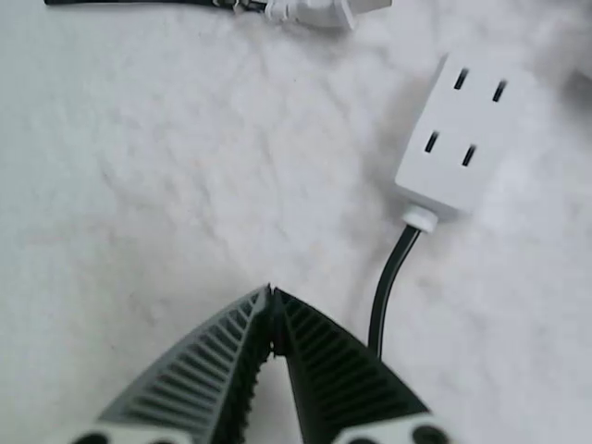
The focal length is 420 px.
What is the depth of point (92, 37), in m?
0.184
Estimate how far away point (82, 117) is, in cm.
18.1
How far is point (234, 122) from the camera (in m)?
0.160
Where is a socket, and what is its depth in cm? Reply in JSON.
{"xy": [458, 129], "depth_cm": 12.1}
